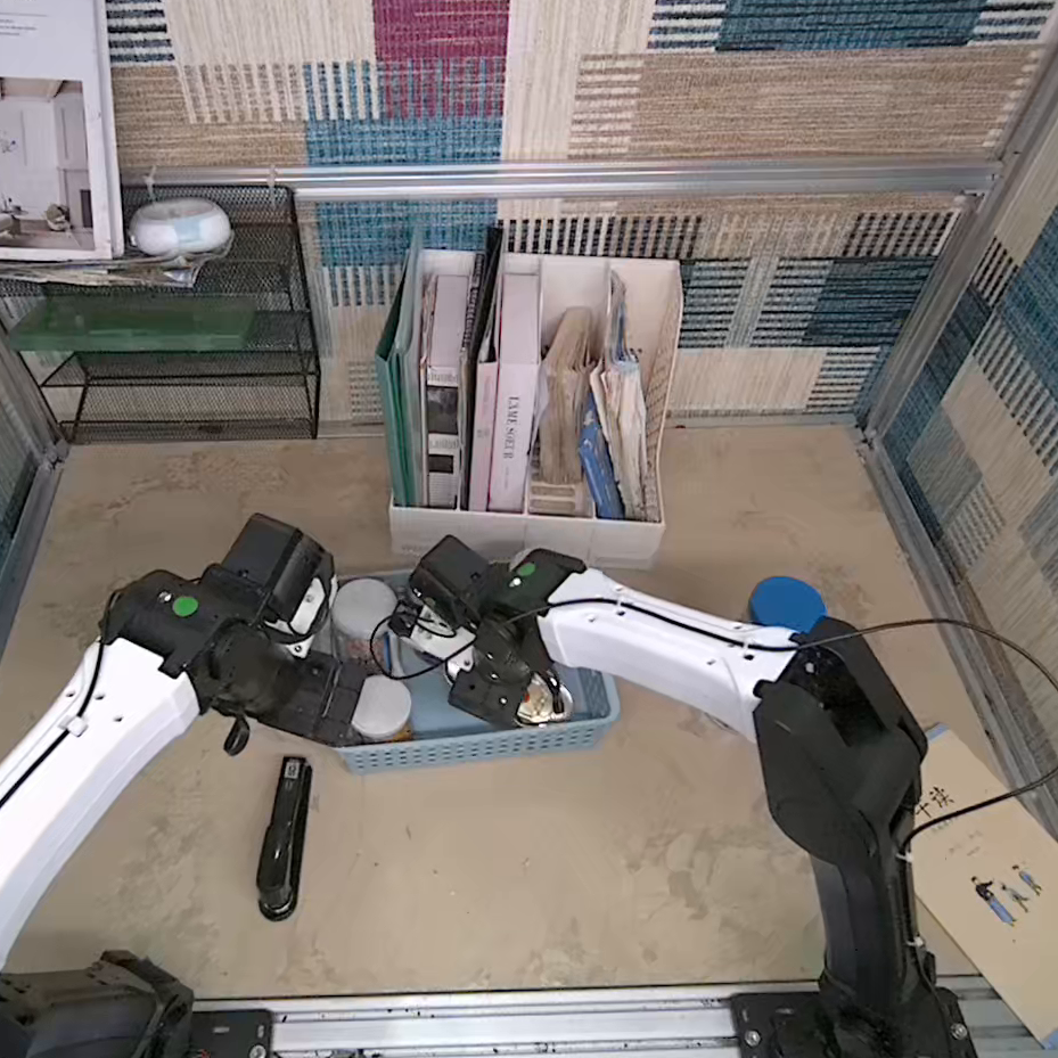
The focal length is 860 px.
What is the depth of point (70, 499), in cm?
116.5
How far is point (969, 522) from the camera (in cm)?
106.7
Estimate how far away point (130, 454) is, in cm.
122.6
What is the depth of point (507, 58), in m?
0.874
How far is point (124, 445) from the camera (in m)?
1.236
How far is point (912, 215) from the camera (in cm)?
103.0
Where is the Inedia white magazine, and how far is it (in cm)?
(7, 40), 77.4 cm
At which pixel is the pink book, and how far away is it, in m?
(506, 416), 0.977 m
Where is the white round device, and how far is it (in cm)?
(172, 227), 87.6 cm
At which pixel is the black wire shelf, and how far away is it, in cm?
(201, 324), 104.8 cm
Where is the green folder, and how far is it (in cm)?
(399, 355), 86.7 cm
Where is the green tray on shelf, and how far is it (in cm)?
(170, 324), 104.1 cm
